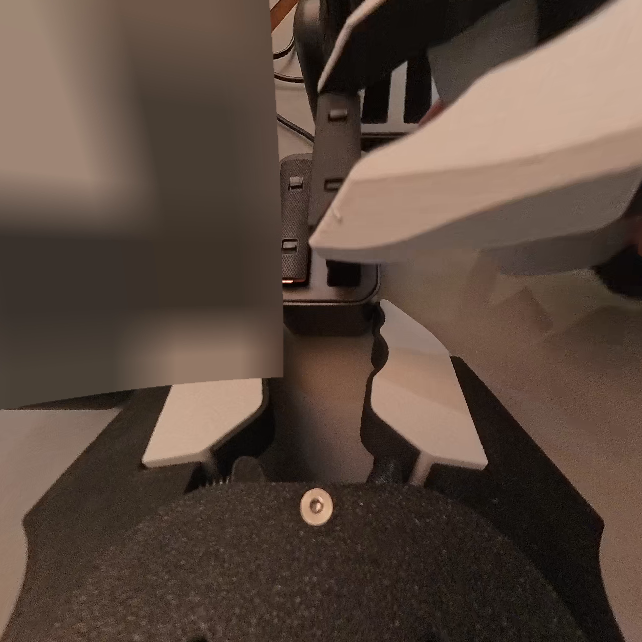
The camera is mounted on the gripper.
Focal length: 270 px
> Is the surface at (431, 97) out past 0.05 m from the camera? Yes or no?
Yes
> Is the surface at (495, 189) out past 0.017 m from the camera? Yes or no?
Yes
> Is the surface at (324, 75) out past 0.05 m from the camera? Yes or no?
Yes
